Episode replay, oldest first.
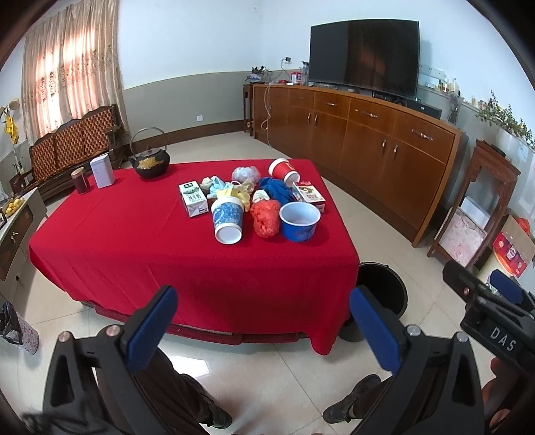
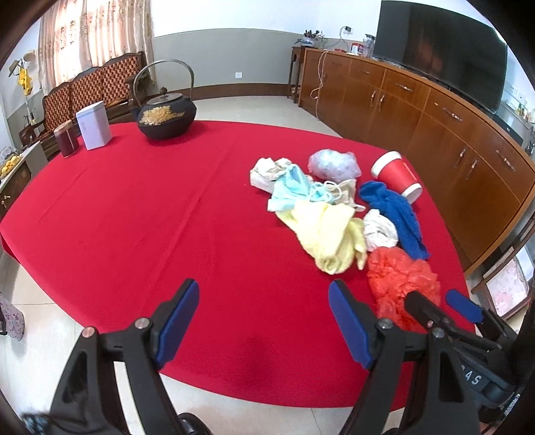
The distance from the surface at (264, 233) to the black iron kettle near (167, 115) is 337 millimetres.
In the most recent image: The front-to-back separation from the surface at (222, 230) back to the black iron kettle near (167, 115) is 111 millimetres.
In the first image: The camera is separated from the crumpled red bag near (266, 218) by 408 millimetres.
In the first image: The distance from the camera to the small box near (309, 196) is 501 millimetres.
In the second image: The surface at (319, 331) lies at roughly 169 millimetres from the camera.
